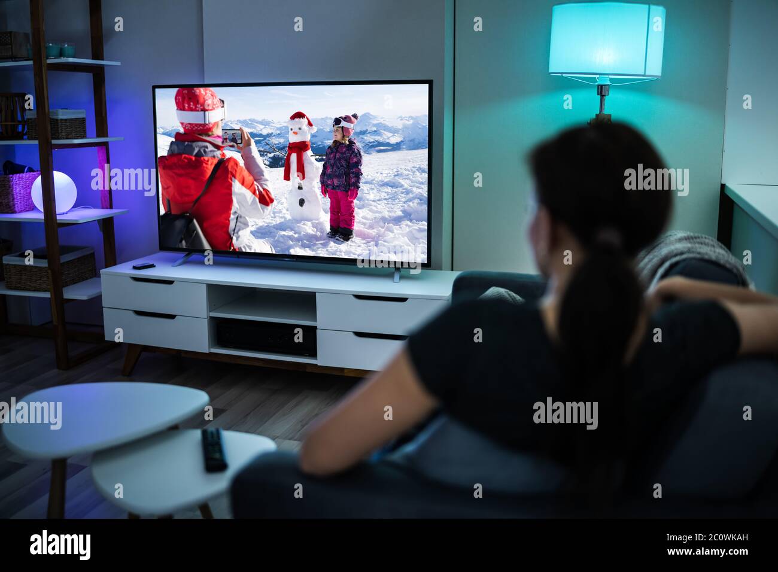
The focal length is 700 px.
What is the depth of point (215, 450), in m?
1.68
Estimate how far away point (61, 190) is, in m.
3.77
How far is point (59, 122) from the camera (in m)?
3.64
